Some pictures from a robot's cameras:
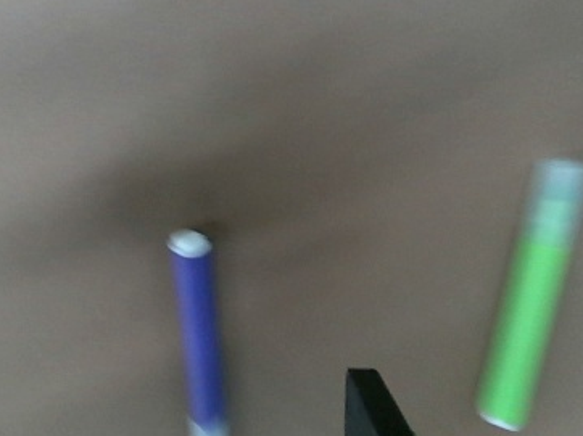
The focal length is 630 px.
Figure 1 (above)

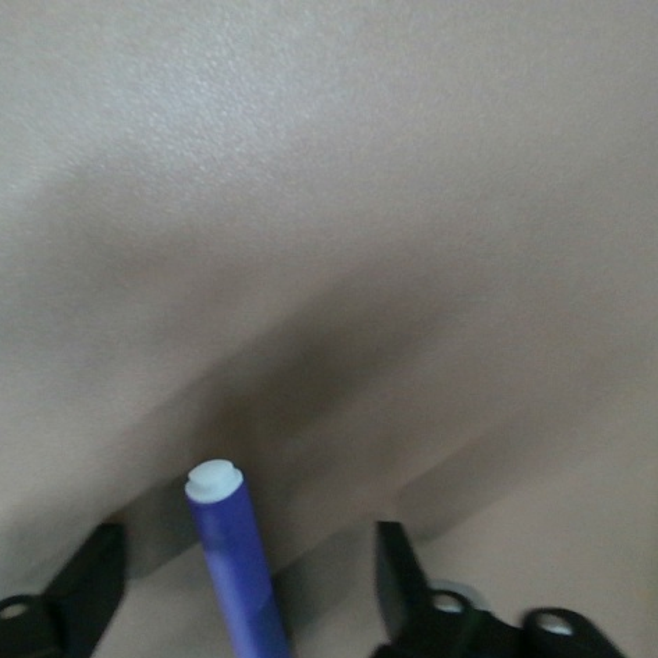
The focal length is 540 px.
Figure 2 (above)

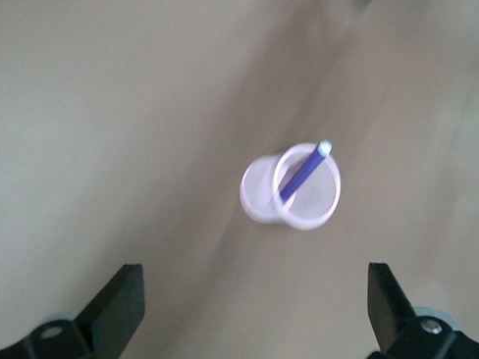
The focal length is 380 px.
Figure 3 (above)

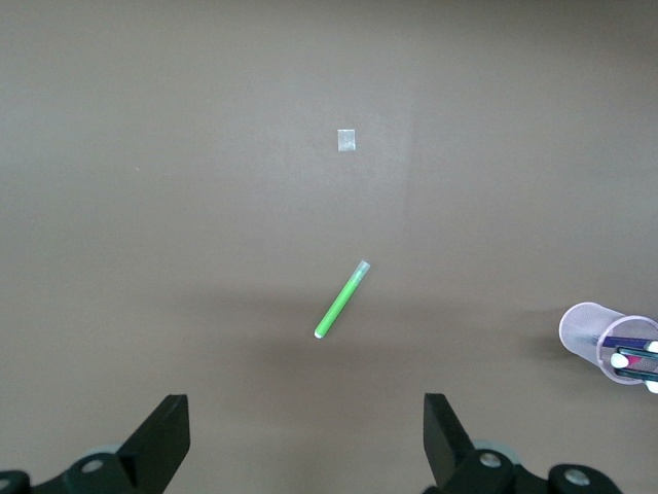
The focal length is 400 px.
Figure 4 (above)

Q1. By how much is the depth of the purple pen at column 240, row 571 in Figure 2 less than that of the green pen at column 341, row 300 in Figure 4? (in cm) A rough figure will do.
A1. 44 cm.

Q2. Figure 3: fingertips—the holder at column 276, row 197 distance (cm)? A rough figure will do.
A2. Approximately 25 cm.

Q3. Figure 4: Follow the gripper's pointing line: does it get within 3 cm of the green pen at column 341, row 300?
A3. No.

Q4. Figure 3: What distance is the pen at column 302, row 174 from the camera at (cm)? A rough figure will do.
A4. Approximately 44 cm.

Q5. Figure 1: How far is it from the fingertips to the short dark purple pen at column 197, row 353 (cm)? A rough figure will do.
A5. Approximately 12 cm.

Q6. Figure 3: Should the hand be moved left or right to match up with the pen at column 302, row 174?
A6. Right.

